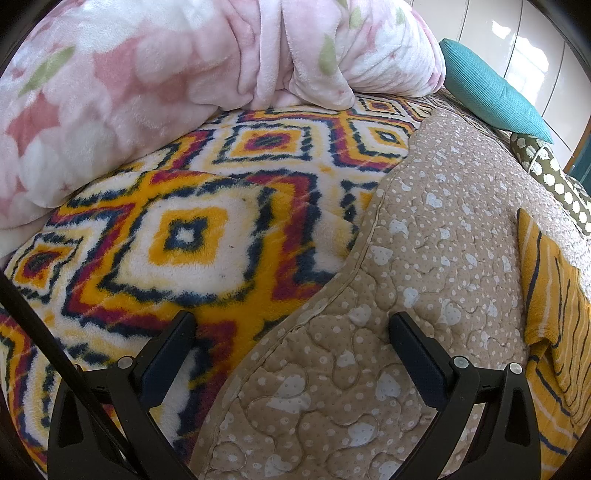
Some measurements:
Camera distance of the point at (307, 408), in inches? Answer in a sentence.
The point at (307, 408) has a depth from the camera of 3 inches.
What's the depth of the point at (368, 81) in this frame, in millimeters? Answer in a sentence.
The point at (368, 81) lies at roughly 254 millimeters from the camera.
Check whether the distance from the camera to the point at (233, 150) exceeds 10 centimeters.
Yes
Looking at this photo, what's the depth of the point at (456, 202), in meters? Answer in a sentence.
The point at (456, 202) has a depth from the camera of 0.17 meters.
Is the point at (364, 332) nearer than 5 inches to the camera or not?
Yes
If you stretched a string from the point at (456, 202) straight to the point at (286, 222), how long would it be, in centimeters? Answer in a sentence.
The point at (456, 202) and the point at (286, 222) are 16 centimeters apart.
